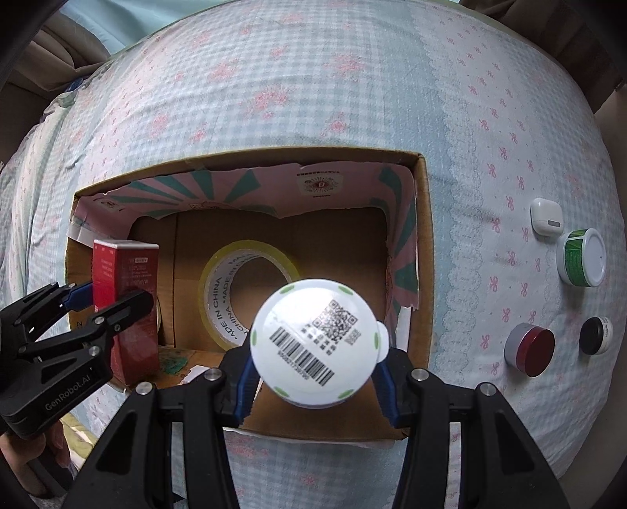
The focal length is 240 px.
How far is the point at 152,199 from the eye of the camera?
7.05 inches

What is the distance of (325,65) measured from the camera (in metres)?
0.214

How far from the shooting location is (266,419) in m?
0.128

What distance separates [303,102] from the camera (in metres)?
0.216

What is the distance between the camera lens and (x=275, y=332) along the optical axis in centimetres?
8.2

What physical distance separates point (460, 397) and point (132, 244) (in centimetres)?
20.0

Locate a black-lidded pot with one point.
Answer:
[596, 336]

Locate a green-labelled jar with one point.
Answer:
[582, 262]

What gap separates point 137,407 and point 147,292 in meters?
0.105

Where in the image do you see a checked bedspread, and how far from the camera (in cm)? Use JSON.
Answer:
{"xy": [314, 98], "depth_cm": 21.5}

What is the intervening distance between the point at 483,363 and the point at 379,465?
163 millimetres

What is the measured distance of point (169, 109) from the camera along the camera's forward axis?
24.0 cm

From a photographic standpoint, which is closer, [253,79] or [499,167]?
[499,167]

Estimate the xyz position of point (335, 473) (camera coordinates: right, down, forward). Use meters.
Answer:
(0.025, 0.238, 0.204)

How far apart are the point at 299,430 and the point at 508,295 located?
23.5 centimetres

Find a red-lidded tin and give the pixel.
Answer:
[530, 349]

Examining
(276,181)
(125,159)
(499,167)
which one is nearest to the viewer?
(276,181)

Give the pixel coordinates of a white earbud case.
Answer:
(546, 221)

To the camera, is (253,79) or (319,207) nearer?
(319,207)

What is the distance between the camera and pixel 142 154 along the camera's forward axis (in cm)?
24.3

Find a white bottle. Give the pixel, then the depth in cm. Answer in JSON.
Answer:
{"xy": [316, 341], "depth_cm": 8.2}

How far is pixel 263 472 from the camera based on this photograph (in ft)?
0.698

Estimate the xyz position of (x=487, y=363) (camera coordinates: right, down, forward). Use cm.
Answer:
(18.4, 10.1, 19.3)
